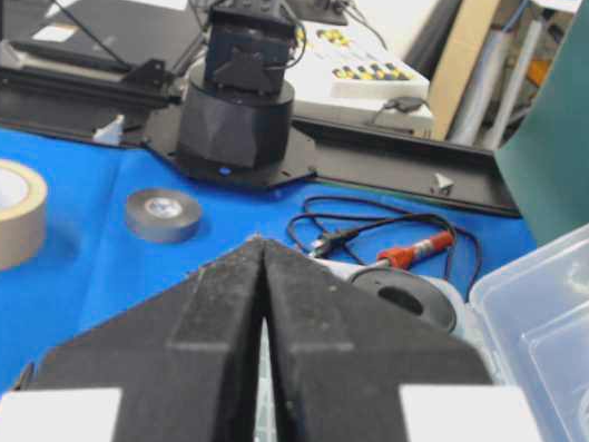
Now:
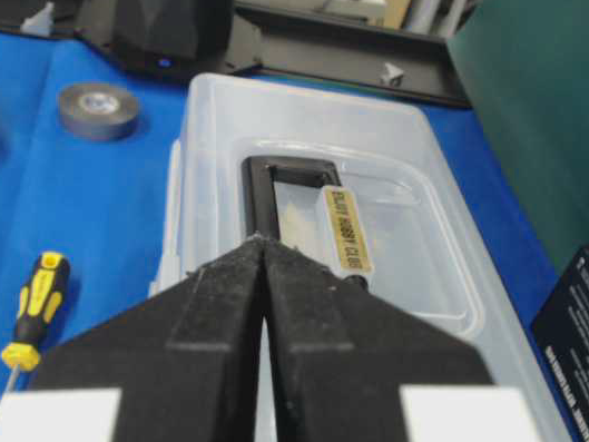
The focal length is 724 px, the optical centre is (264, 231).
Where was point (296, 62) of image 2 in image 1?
[349, 172]
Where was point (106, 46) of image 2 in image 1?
[170, 155]
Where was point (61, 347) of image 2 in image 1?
on the gripper
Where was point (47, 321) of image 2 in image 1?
hidden
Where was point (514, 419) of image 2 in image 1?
on the gripper
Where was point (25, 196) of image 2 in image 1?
[92, 293]
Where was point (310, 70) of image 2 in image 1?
[362, 179]
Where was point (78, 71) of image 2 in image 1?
[144, 178]
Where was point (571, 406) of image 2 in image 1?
out of view
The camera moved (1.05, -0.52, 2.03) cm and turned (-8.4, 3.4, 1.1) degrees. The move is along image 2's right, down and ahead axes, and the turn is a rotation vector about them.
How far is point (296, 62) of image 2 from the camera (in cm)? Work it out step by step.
Same point in image 1: (349, 172)
Lens distortion: small
Corrected for the turn = (349, 172) rotated by (8.4, -3.4, -1.1) degrees = (305, 62)
Disparity in x = 305 − 296 = 9 px, too small to triangulate
Depth ≈ 83.6 cm
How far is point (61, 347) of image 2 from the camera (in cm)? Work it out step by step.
Same point in image 1: it moves with the camera, so can't triangulate
Depth ≈ 9.9 cm
